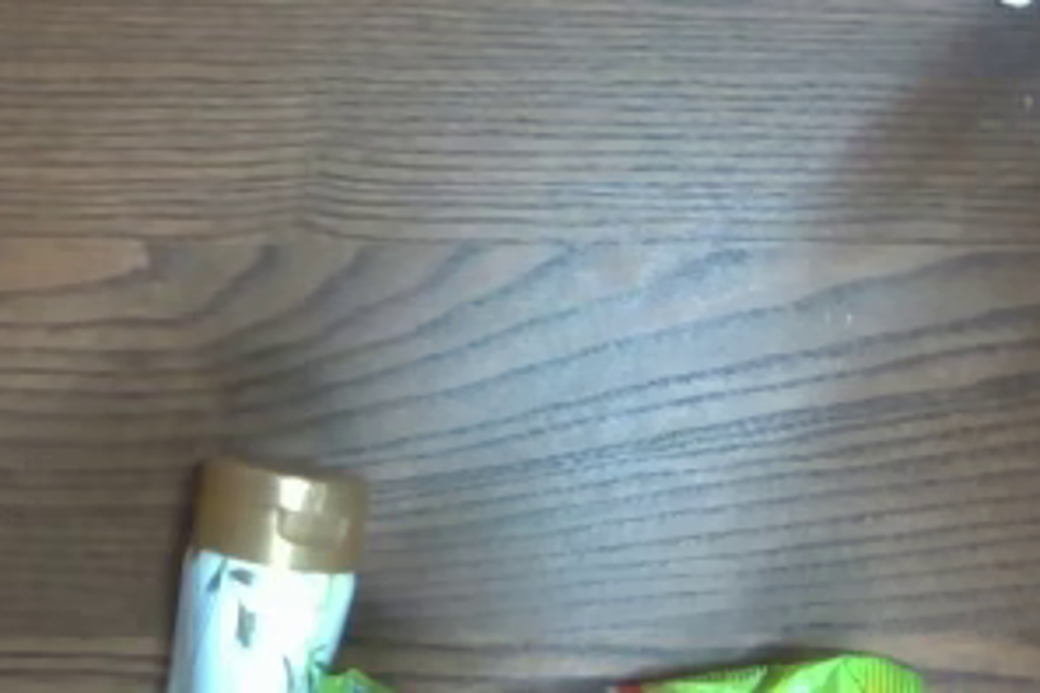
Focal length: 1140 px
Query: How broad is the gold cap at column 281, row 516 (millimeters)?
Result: Looks like 27 mm.
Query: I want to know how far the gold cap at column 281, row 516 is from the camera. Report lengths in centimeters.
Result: I'd say 30.3 cm.
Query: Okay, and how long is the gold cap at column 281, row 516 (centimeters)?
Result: Roughly 4.5 cm at its longest.
